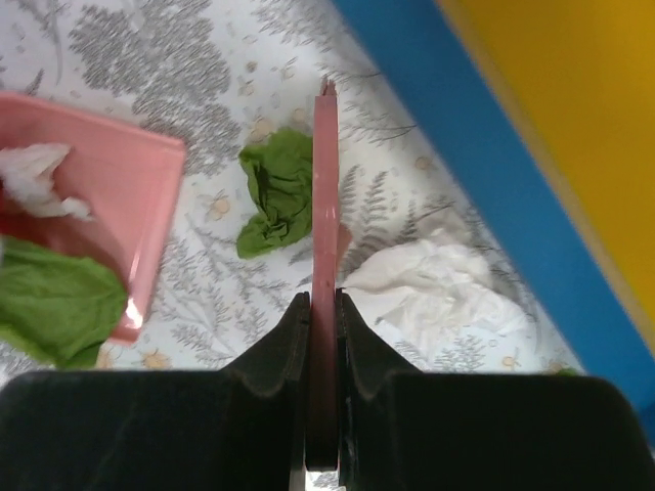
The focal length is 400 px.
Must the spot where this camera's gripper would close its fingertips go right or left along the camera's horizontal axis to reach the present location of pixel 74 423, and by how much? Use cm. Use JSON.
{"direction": "left", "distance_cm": 1.9}

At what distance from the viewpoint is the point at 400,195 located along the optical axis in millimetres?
279

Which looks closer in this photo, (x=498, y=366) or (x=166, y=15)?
(x=166, y=15)

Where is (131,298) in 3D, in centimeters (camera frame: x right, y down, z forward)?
(-13.7, 3.4, 27.9)

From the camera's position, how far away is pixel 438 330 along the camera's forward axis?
0.283 metres

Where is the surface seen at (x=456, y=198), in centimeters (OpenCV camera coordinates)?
(9.1, -3.6, 28.2)

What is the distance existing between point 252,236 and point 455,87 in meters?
0.162

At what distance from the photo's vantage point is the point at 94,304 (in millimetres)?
255

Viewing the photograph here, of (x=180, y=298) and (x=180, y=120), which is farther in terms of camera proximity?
(x=180, y=298)

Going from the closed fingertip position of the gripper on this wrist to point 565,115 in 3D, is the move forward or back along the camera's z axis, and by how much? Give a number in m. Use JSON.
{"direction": "back", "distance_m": 0.020}

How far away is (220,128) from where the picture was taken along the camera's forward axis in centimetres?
25.9

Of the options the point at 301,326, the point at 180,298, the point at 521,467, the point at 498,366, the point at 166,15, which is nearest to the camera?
the point at 521,467

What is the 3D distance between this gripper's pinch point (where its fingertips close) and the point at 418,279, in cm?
14.2

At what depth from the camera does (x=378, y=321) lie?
30.4cm

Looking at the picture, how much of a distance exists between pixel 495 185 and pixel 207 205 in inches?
7.70

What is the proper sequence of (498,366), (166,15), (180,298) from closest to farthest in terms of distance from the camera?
(166,15) → (180,298) → (498,366)

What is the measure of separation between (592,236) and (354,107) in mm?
165

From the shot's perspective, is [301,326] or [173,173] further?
[173,173]

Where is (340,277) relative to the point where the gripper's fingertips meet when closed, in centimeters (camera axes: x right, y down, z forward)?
(1.0, 0.1, 14.3)

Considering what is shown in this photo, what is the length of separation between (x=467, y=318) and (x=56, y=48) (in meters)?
0.314

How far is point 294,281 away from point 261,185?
0.248 ft

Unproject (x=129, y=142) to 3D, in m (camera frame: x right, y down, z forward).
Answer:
(-0.128, -0.069, 0.258)

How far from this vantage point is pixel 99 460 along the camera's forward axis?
0.098 ft

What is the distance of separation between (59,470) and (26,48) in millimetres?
299

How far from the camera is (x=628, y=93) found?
0.128 m

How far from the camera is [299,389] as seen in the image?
2.50 inches

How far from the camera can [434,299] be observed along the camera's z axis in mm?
281
